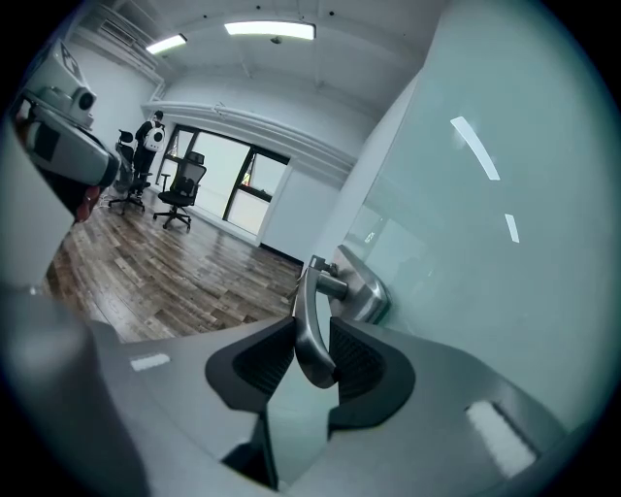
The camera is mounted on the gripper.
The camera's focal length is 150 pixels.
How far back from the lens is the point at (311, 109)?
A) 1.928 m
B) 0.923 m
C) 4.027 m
A) 1.928 m

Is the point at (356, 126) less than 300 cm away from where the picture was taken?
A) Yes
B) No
A) Yes

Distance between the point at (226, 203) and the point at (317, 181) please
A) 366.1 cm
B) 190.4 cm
B) 190.4 cm

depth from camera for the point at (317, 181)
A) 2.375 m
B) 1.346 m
A) 2.375 m

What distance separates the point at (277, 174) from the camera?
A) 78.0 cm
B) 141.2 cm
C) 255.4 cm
C) 255.4 cm

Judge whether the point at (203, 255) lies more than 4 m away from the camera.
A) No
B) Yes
A) No

